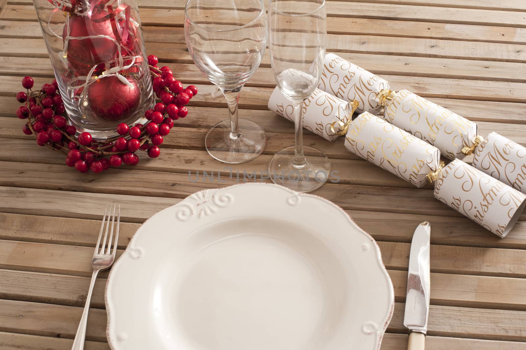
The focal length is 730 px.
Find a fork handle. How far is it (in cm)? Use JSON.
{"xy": [84, 317], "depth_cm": 68.4}
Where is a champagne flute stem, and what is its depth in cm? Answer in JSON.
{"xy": [298, 136], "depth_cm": 78.1}
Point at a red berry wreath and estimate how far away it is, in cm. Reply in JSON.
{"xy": [112, 148], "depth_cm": 83.3}
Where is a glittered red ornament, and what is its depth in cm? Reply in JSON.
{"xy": [89, 44], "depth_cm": 79.1}
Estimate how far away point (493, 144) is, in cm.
75.9
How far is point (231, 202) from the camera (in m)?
0.740
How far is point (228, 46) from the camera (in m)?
0.741
